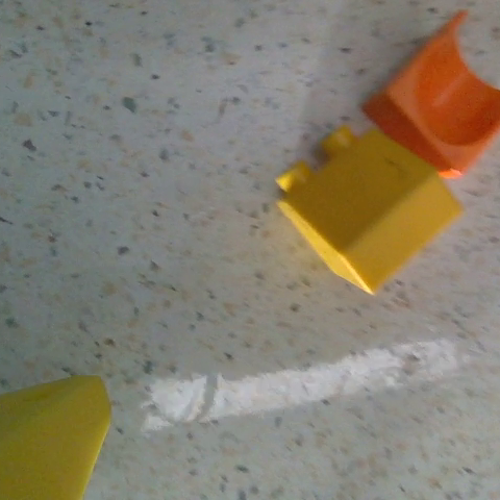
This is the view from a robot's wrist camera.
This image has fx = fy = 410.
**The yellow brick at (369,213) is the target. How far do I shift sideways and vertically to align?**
1.4 cm right; 3.7 cm up

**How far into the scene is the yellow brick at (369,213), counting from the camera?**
about 9.6 cm

